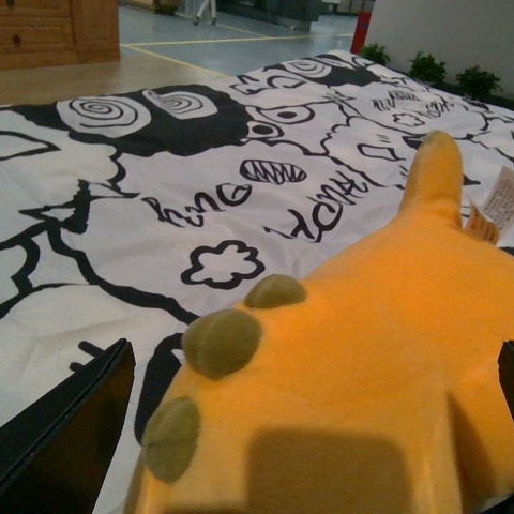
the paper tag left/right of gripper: Right.
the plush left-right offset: 26 mm right.
